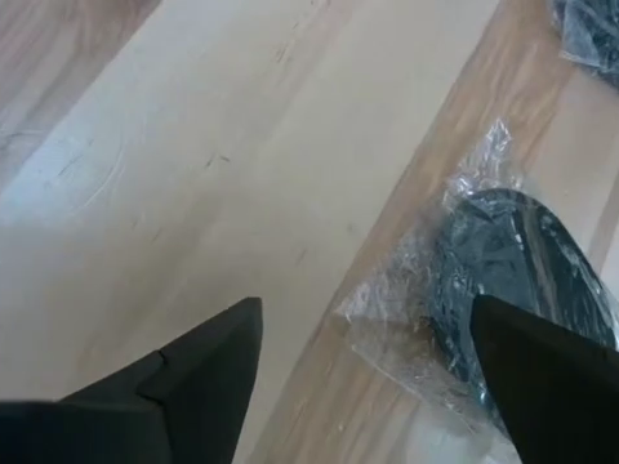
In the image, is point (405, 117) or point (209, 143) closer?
point (209, 143)

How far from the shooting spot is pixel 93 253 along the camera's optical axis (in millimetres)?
110

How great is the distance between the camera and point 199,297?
0.118 metres

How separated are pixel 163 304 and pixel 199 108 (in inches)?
2.18

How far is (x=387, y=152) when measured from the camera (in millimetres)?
140

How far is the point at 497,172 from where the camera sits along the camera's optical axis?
0.510 feet

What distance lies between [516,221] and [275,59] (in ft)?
0.312

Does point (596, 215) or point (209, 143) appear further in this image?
point (596, 215)

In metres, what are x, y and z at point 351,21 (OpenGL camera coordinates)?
(0.014, 0.070, -0.138)

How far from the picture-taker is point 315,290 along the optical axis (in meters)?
0.130

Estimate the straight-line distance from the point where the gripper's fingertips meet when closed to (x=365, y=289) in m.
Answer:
0.027

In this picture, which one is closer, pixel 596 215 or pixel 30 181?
pixel 30 181

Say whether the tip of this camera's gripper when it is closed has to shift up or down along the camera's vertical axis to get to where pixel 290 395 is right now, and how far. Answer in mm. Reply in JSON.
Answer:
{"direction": "down", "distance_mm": 29}

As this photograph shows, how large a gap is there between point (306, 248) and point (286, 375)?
3.9cm

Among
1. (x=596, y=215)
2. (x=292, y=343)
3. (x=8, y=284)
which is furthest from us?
(x=596, y=215)

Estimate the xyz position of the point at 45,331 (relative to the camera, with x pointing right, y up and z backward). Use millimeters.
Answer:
(-65, -25, -106)

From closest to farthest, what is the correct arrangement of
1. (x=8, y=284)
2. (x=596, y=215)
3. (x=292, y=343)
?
(x=8, y=284)
(x=292, y=343)
(x=596, y=215)

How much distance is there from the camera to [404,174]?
142 mm

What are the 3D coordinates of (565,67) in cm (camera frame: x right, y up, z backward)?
(10.9, 7.0, -17.0)

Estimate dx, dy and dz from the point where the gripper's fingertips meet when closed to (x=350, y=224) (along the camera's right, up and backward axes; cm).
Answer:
(-0.3, 2.2, -2.6)

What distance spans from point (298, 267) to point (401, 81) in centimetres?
7.4

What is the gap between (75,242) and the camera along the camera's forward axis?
109 millimetres

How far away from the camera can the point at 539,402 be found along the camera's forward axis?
75 millimetres

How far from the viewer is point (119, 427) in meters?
0.048

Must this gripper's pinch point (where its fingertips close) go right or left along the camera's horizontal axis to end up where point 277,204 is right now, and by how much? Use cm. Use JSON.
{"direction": "left", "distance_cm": 2.6}

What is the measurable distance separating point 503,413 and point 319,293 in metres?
0.061

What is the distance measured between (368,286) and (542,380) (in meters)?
0.066
